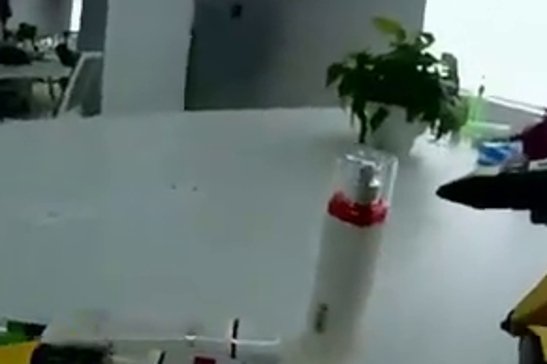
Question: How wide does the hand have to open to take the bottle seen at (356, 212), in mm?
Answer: 44 millimeters

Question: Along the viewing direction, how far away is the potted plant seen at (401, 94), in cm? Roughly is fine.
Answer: 95 centimeters

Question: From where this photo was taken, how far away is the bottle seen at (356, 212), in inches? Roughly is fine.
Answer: 11 inches

